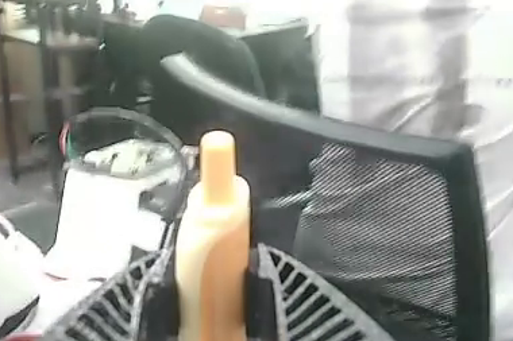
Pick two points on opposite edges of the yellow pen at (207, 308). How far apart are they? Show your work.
True span ≈ 1.3 cm
Edge pixels: (180, 308), (244, 309)
Apparent span = √((244 - 180)² + (309 - 308)²) = 64 px
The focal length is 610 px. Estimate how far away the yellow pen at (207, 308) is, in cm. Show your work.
Depth = focal length · true span / apparent span = 610 · 1.3 / 64 = 12.4 cm
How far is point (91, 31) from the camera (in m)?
2.109
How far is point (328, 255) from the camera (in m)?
0.727
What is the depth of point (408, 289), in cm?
66.1
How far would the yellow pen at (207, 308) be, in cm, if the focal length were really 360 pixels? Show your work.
Depth = focal length · true span / apparent span = 360 · 1.3 / 64 = 7.3 cm
